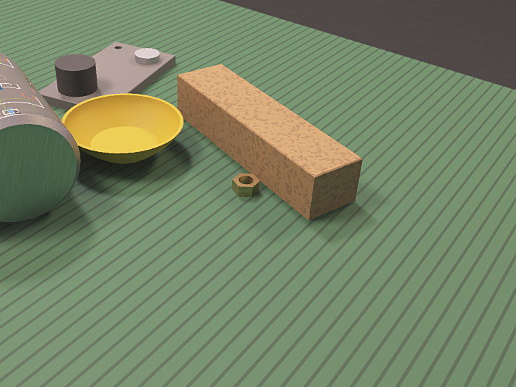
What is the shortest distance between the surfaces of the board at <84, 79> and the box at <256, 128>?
Approx. 4.5 centimeters

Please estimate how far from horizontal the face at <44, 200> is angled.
Approx. 90 deg

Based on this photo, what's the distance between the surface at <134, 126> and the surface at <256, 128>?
Approx. 10.5 centimeters

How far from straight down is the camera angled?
Approx. 55 deg

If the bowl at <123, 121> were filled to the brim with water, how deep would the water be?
Approx. 1.8 centimeters

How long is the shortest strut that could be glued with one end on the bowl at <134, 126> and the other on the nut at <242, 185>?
Approx. 5.1 centimeters

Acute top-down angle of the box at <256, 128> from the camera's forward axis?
Approx. 39 deg

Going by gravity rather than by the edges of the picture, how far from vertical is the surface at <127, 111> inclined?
Approx. 45 deg

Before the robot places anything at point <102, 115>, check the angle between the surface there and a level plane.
Approx. 45 deg

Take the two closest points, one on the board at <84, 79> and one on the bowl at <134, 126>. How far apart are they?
Approx. 1.3 centimeters

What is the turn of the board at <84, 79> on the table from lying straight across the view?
Approx. 69 deg

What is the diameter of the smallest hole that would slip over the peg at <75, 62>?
Approx. 3.2 centimeters

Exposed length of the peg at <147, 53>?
Approx. 0.6 centimeters

